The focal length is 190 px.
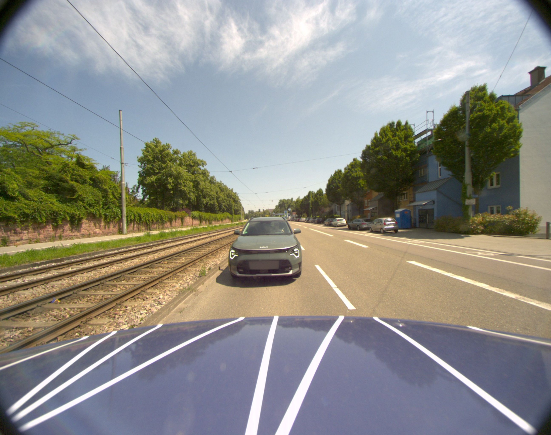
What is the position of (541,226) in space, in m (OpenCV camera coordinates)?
(19.59, 0.54, 14.33)

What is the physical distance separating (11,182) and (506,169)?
33.2 metres

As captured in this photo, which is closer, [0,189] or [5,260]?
[5,260]

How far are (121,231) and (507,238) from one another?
30.6 metres

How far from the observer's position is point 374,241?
12.3 metres

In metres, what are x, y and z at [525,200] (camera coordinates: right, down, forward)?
(18.47, -1.43, 14.35)

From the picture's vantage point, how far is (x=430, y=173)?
21.3 metres

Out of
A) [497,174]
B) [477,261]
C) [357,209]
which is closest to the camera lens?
[477,261]

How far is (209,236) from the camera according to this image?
2008cm

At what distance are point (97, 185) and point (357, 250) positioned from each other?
2021 centimetres

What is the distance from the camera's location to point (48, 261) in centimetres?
729

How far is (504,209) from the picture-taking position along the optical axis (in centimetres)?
1524

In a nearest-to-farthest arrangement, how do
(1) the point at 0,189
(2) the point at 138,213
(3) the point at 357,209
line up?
(1) the point at 0,189
(2) the point at 138,213
(3) the point at 357,209

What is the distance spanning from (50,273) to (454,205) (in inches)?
1094

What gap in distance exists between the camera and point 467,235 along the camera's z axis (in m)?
14.3

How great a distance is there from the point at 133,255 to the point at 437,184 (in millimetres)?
26249

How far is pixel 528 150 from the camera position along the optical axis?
14326 millimetres

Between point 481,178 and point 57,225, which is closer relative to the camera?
point 57,225

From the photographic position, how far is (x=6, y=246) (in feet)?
33.9

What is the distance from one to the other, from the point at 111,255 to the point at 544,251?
66.3ft

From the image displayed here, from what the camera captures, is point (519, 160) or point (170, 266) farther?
point (519, 160)

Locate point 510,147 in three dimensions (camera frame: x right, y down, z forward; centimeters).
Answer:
(1544, -474, 1280)

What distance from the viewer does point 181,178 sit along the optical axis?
107 feet
